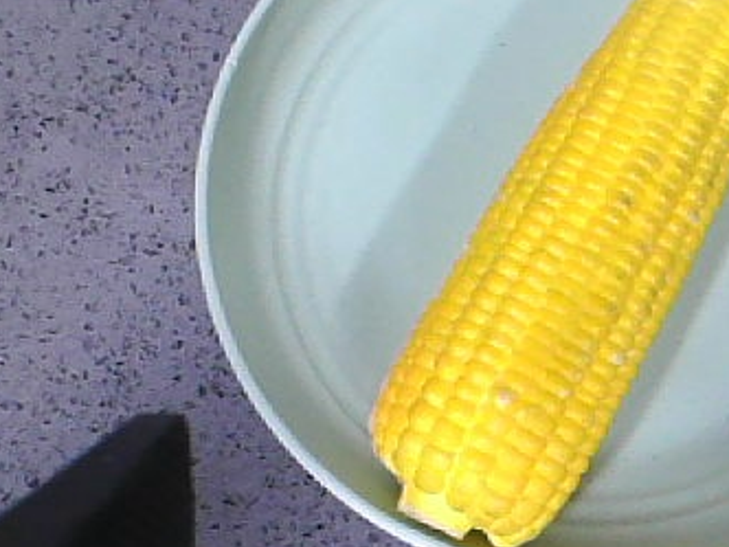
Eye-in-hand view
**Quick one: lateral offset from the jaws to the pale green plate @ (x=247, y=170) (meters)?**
0.065 m to the left

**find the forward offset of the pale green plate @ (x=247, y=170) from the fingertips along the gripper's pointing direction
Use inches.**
6.3 in

